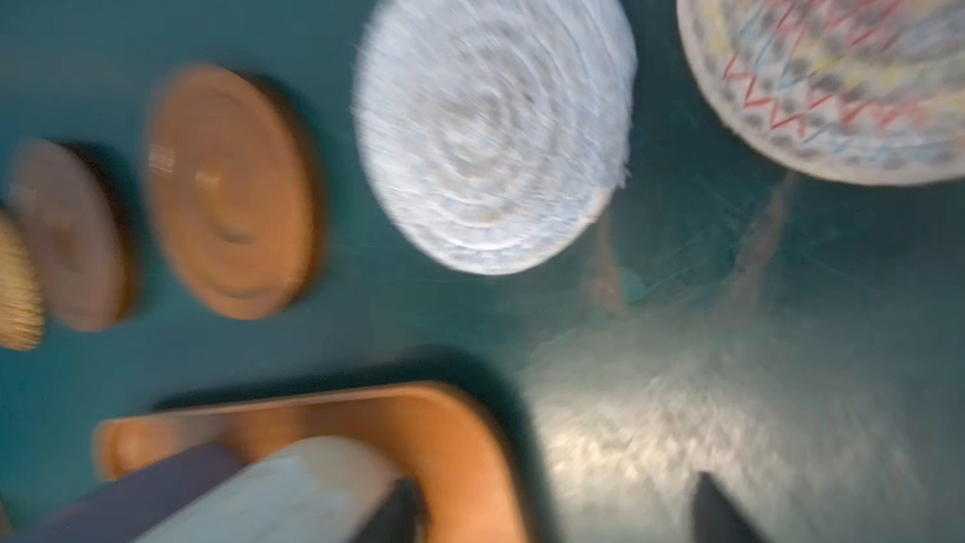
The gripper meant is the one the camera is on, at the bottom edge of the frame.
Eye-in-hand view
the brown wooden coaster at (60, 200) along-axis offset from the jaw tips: 18.6 cm
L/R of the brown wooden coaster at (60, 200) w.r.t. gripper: Left
